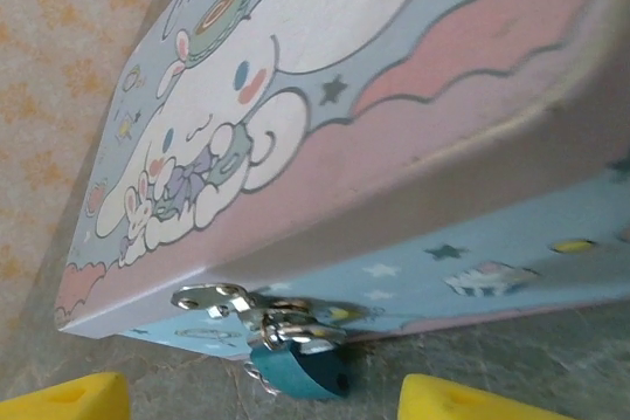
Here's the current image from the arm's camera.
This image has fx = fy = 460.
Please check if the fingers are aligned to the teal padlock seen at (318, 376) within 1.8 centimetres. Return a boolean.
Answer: false
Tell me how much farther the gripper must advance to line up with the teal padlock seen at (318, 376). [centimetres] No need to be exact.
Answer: 3
